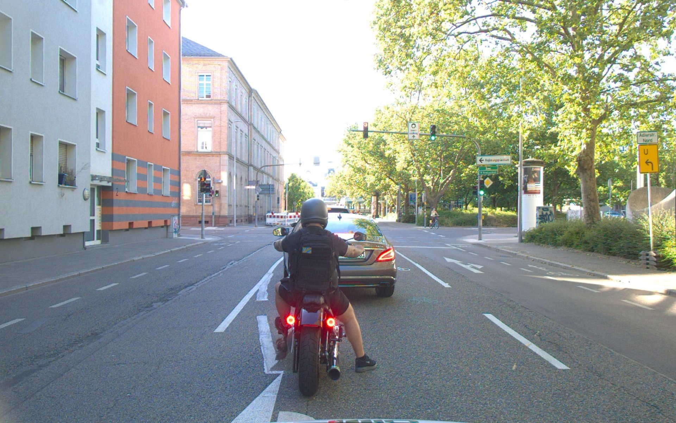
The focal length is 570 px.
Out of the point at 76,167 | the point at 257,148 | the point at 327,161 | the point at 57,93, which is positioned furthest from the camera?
the point at 257,148

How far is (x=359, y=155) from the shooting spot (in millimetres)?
77058

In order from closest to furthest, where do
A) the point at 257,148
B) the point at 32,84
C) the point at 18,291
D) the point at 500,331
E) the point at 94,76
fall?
1. the point at 500,331
2. the point at 18,291
3. the point at 32,84
4. the point at 94,76
5. the point at 257,148

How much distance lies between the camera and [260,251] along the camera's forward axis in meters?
21.8

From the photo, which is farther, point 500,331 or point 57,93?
point 57,93

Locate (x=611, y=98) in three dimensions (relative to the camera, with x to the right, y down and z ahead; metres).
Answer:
(10.92, -4.23, 23.13)

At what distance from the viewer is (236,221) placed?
48.6 m

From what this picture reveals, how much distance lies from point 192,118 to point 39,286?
37.8 meters

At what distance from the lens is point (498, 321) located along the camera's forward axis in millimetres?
7962

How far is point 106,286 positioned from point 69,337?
506 centimetres

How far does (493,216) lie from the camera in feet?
171

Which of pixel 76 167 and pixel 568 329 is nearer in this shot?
pixel 568 329

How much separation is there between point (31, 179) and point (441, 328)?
13.5 m

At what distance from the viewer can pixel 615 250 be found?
18.0 meters

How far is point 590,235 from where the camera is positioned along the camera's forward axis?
1963 cm

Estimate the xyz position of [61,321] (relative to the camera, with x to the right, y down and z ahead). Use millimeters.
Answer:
(-4003, 1530, 8080)

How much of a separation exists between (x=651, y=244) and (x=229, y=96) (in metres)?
40.5

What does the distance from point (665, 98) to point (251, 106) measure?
46.1m

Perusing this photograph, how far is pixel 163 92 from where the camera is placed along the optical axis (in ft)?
92.6

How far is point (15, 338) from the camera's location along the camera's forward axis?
698cm

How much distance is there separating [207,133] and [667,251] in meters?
39.8

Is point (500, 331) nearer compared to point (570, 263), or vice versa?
point (500, 331)

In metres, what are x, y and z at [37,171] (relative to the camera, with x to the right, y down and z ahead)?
(-8.92, -1.01, 16.55)
